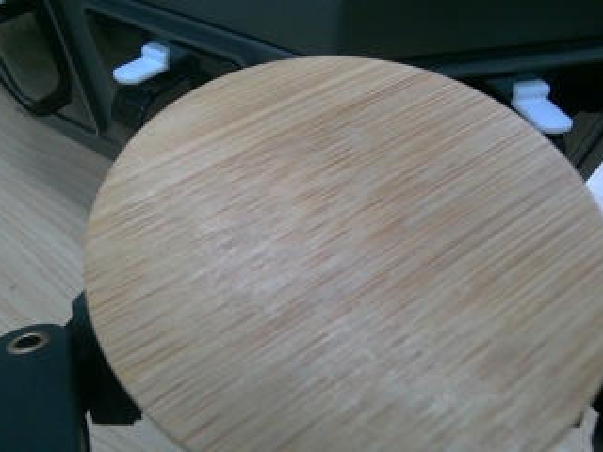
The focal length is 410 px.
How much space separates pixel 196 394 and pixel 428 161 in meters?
0.06

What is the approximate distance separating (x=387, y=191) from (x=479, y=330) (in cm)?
2.7

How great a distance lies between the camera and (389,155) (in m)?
0.08

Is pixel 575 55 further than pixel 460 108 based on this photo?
Yes

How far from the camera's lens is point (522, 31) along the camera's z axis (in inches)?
5.15

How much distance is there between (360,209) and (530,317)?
31 millimetres

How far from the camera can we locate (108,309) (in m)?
0.06

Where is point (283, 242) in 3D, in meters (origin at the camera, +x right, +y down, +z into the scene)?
(-0.003, 0.003, 0.068)

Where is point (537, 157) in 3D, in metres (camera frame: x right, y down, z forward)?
(0.045, -0.013, 0.079)

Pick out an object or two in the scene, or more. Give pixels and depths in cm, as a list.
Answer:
- wooden-lidded jar [351,255]: 6.8 cm

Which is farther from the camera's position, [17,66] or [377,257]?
[17,66]

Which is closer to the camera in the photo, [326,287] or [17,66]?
[326,287]

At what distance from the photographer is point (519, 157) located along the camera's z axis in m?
0.08

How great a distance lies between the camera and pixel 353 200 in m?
0.07

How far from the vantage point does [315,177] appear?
7.5 centimetres

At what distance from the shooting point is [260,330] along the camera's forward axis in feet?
0.20

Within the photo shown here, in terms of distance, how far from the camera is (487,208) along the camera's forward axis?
0.241 feet
